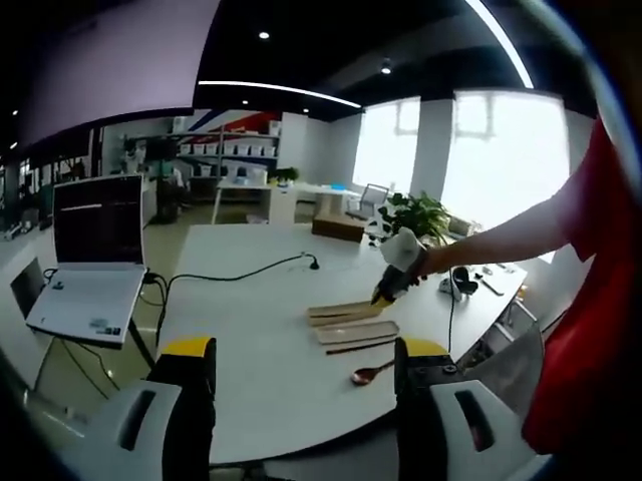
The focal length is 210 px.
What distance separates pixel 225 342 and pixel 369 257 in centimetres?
78.6

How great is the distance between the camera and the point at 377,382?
1.195ft

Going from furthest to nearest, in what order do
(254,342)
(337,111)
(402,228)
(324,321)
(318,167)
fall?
(318,167)
(337,111)
(324,321)
(254,342)
(402,228)

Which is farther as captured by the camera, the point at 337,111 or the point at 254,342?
the point at 337,111

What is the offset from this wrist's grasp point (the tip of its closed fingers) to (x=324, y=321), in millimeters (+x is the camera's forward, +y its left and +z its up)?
(410, -28, -158)

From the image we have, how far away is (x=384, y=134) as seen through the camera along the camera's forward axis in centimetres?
384.9

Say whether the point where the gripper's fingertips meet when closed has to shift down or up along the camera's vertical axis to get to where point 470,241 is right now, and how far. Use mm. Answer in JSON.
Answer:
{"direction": "up", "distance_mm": 53}

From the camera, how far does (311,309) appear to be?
0.562 metres

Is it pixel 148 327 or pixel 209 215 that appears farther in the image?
pixel 209 215

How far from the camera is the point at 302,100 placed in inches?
199.16

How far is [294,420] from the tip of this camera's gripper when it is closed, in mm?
299

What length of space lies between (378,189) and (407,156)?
942 millimetres

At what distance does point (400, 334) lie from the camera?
51.5 centimetres

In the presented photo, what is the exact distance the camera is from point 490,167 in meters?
1.891

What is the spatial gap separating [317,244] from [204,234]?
605 mm

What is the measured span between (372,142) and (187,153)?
15.843 feet

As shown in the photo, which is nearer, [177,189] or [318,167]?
[177,189]

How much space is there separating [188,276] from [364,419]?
674 millimetres

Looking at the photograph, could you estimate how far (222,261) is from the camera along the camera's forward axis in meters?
0.781

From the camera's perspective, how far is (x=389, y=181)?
3783mm

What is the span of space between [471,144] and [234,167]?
17.785 ft

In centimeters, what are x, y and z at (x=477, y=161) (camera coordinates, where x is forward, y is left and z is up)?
(205.1, -217.6, 107.6)

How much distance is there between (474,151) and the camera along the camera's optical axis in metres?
2.071

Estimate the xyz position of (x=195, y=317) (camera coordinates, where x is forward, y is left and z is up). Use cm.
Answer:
(47.1, 31.5, -19.7)

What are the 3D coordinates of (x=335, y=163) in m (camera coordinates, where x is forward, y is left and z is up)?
(5.545, -0.569, 2.165)

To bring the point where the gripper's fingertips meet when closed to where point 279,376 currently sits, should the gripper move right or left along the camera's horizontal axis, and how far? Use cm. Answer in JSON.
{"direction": "left", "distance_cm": 6.9}

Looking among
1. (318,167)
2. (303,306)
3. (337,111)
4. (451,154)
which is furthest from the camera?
(318,167)
